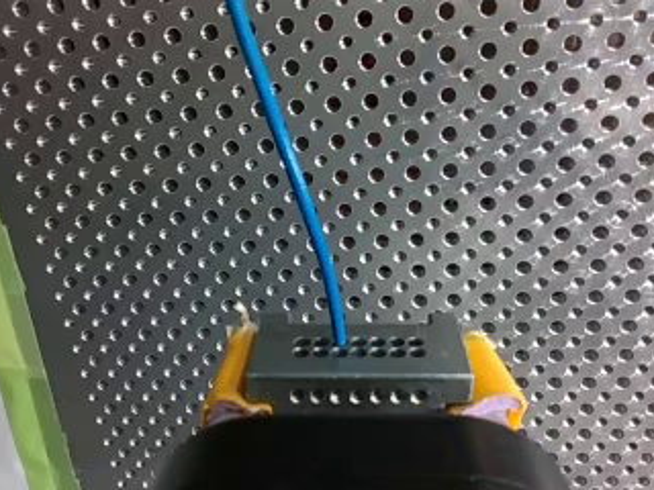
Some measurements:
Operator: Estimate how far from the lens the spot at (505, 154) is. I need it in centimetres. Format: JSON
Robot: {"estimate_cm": 32.5}
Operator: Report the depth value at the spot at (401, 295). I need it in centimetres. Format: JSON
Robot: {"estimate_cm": 36.8}
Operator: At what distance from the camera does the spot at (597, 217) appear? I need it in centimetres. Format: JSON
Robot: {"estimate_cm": 33.1}
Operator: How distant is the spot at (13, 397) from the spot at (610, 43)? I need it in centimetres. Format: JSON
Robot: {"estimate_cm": 44.2}
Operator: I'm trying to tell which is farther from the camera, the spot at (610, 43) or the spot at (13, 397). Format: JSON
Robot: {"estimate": "spot at (13, 397)"}
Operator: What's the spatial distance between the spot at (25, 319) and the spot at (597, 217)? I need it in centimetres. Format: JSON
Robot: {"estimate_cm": 36.3}
